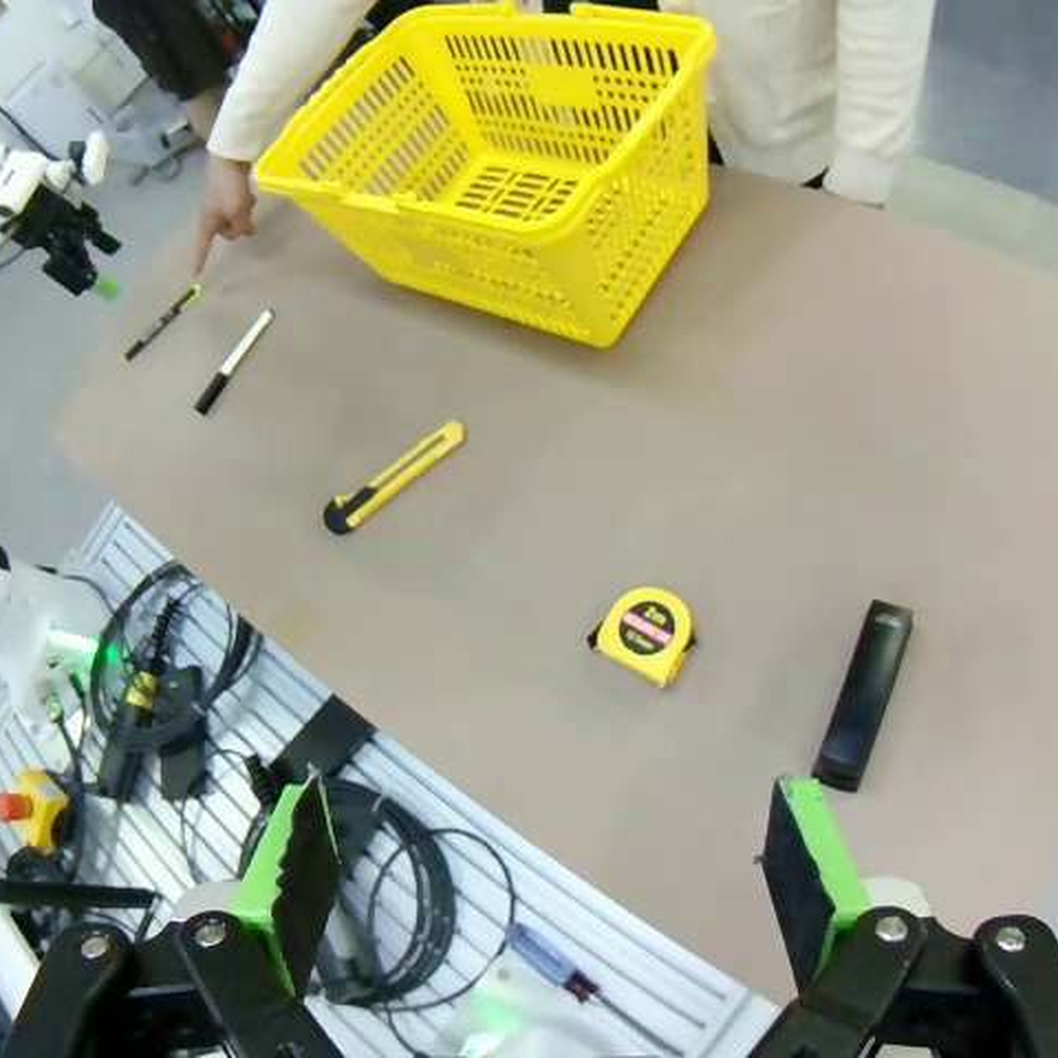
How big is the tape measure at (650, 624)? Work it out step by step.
True span: about 5.8 cm
Endpoints: (626, 667), (669, 593)
Apparent span = sqrt((669 - 626)^2 + (667 - 593)^2) = 86 px
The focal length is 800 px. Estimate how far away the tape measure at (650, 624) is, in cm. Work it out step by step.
Distance = focal length * true span / apparent span = 800 * 5.8 / 86 = 54.0 cm
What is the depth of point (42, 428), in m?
2.47
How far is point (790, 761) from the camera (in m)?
0.49
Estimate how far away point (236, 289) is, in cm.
87.6
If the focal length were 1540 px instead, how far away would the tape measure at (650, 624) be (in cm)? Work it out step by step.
Distance = focal length * true span / apparent span = 1540 * 5.8 / 86 = 103.9 cm
